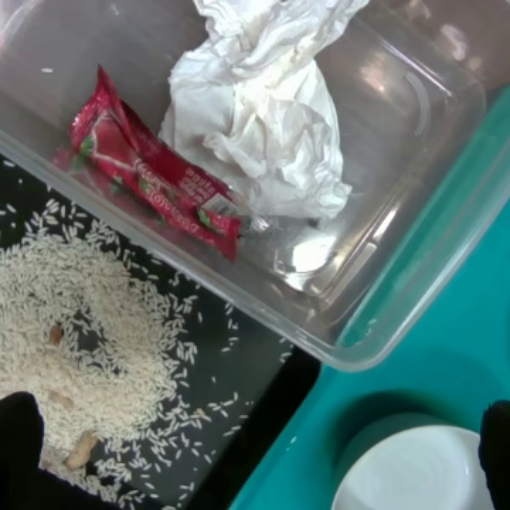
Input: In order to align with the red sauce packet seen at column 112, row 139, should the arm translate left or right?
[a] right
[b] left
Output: b
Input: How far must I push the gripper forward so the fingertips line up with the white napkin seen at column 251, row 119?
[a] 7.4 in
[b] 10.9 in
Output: a
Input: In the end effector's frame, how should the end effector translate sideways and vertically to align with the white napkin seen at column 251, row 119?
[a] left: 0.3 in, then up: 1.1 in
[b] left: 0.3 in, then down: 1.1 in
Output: a
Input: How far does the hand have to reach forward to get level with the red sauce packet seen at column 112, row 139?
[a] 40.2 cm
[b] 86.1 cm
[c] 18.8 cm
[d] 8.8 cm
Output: c
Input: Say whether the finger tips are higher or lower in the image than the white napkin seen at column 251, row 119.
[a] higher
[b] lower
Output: b
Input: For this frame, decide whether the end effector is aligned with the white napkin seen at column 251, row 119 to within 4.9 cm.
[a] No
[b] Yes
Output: b
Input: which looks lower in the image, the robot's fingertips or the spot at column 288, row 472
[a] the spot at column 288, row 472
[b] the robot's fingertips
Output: a
